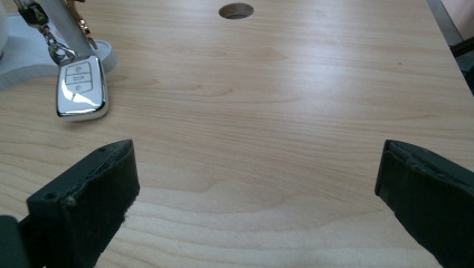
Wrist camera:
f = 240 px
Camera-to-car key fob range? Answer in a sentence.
Along the camera's viewing axis, the car key fob is 21.3 cm out.
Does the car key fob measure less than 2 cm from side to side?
no
